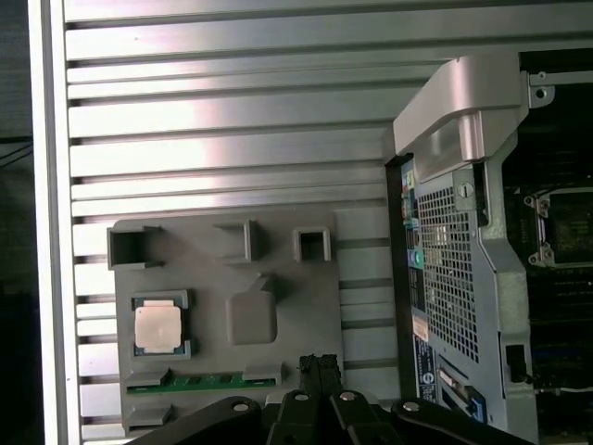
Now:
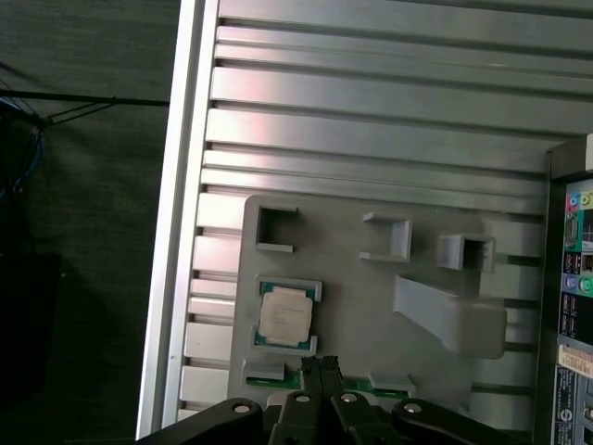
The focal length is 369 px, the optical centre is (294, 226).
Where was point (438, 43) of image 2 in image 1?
[272, 53]
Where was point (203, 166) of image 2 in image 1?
[72, 200]
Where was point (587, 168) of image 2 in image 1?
[397, 151]
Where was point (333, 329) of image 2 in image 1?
[208, 331]
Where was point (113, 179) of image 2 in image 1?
hidden
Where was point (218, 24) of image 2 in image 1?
[67, 67]
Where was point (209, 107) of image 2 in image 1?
[70, 144]
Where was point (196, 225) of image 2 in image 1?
[74, 255]
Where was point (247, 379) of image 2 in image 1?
[128, 389]
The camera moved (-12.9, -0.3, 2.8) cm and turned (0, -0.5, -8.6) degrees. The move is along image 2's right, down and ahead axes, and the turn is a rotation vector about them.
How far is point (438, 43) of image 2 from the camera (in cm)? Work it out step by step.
In image 1: (272, 53)
Lens distortion: small
Without the rotation = (272, 53) rotated by (0, 0.5, 8.6) degrees = (301, 52)
Shift in x = 301 - 438 = -137 px
Pixels from centre = 301 - 294 = 7 px
Depth = (focal length * move right - pixels from centre * move ahead) / shift = (369 * (-12.9) - 7 * 2.8) / (-137) = (-4760.1 - 19.6) / (-137) = -4779.7 / (-137) = 34.9 cm
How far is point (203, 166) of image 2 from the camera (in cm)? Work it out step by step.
In image 1: (72, 200)
Lens distortion: small
Without the rotation = (72, 200) rotated by (0, 0.5, 8.6) degrees = (83, 168)
Shift in x = 83 - 203 = -120 px
Pixels from centre = 83 - 294 = -211 px
Depth = (focal length * move right - pixels from centre * move ahead) / shift = (369 * (-12.9) - (-211) * 2.8) / (-120) = (-4760.1 - (-590.8)) / (-120) = -4169.3 / (-120) = 34.7 cm
